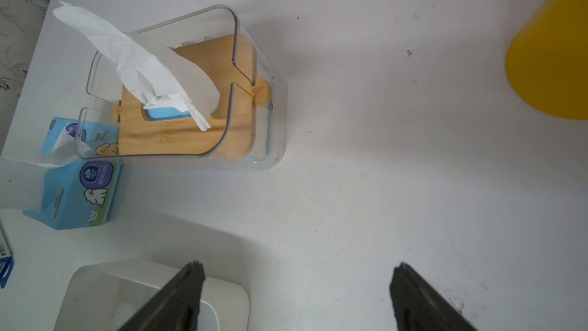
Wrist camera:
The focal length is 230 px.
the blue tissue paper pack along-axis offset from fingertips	7.3 in
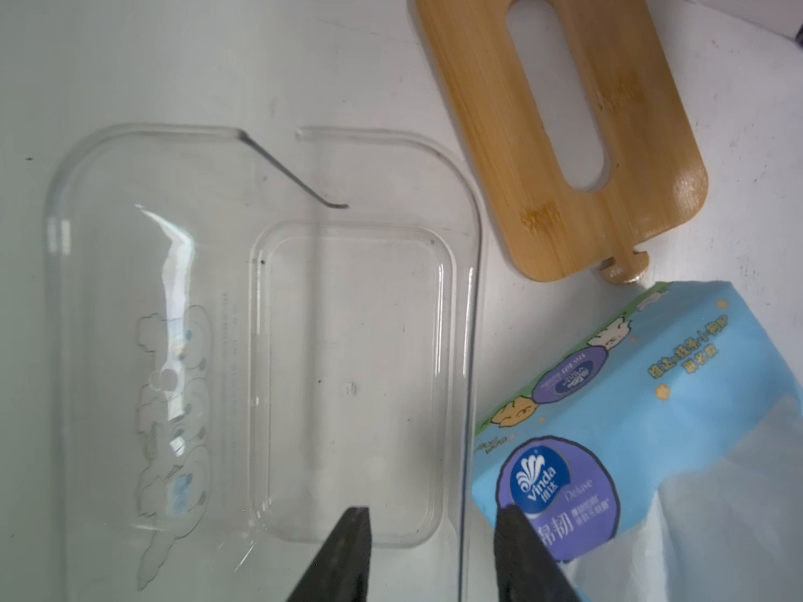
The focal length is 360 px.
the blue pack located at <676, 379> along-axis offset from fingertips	1.9 in
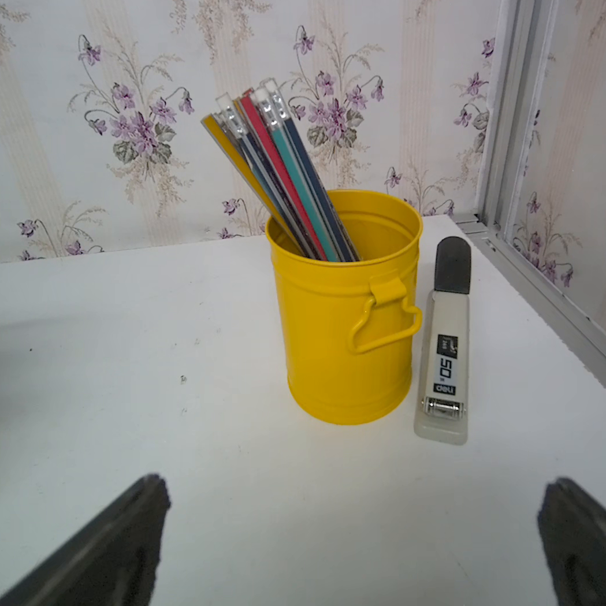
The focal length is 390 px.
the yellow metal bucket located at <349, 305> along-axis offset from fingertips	4.7 in
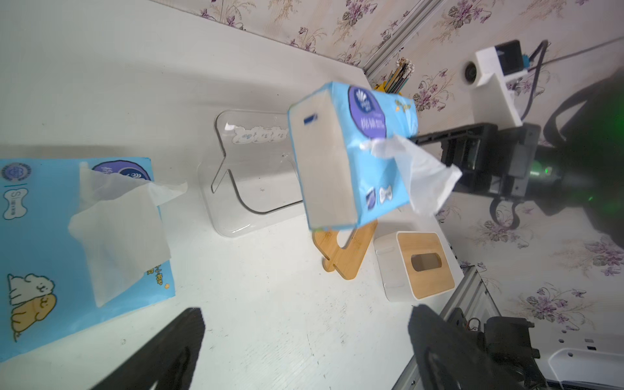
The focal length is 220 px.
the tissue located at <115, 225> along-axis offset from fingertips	2.8 in
